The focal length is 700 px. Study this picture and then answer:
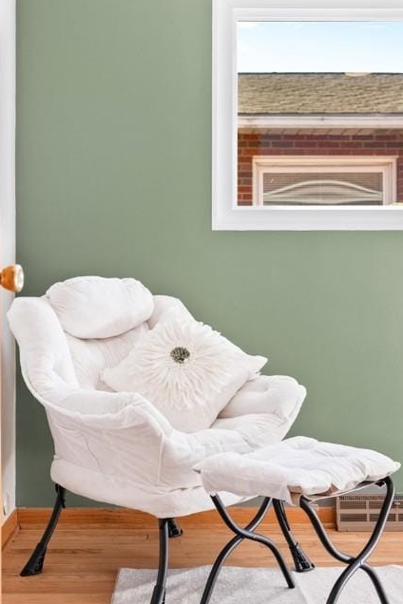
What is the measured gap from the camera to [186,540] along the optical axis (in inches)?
115

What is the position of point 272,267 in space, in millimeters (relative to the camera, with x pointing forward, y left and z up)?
(3166, -321, 158)

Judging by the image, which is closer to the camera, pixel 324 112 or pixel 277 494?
pixel 277 494

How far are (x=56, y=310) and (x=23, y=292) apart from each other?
507mm

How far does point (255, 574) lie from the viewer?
8.27 feet

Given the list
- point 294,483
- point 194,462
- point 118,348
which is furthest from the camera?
point 118,348

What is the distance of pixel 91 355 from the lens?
275cm

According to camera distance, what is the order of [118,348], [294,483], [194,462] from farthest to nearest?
[118,348] > [194,462] > [294,483]

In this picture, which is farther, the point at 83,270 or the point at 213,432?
the point at 83,270

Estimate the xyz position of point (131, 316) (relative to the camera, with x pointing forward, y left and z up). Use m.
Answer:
(2.83, 0.28, -0.06)

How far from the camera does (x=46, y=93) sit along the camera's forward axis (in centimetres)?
313

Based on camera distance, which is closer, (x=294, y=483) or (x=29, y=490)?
(x=294, y=483)

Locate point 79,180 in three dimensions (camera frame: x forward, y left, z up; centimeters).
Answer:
(314, 55, 55)

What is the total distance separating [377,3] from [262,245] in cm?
123

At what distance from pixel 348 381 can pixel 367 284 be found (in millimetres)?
448

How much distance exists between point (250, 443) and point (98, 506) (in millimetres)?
1066

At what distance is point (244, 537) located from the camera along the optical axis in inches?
85.7

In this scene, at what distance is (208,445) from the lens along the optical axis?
223 centimetres

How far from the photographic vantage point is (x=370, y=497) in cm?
307

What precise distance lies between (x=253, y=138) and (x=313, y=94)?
0.35m

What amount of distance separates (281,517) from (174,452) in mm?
483

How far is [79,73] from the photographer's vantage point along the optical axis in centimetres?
313

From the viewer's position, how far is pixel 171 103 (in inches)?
124
